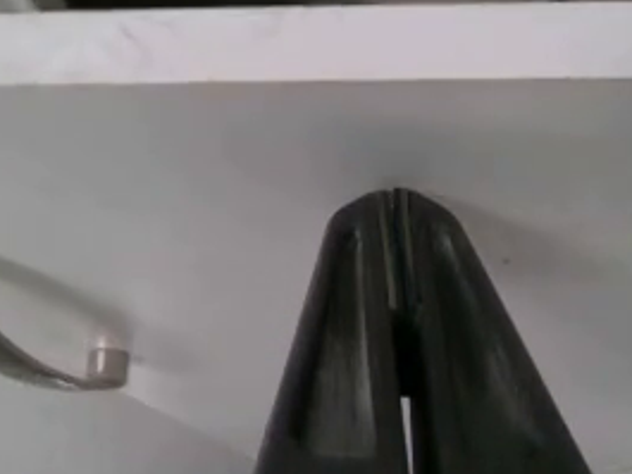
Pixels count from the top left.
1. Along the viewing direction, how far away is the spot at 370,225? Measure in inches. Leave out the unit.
4.7
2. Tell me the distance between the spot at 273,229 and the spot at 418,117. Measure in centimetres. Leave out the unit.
5.2
